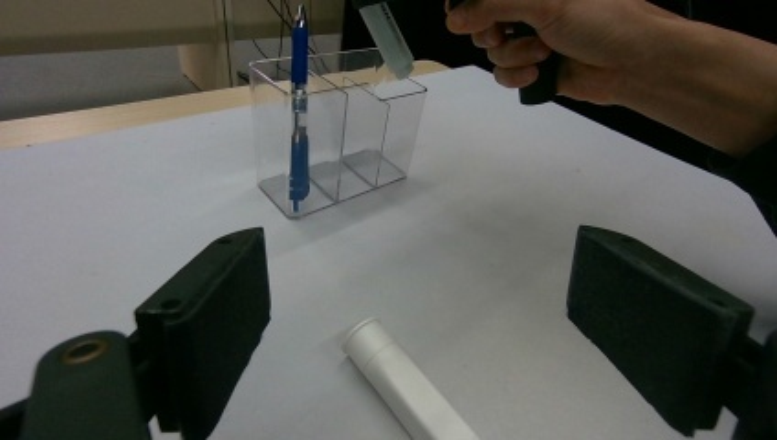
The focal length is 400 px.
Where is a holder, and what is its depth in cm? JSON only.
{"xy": [365, 105], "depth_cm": 28.2}
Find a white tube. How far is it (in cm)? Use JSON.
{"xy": [427, 417], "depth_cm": 18.2}
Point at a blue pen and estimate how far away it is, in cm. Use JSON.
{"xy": [297, 173], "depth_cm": 28.1}
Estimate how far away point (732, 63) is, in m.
0.212
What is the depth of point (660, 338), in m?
0.071
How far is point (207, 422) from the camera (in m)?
0.068
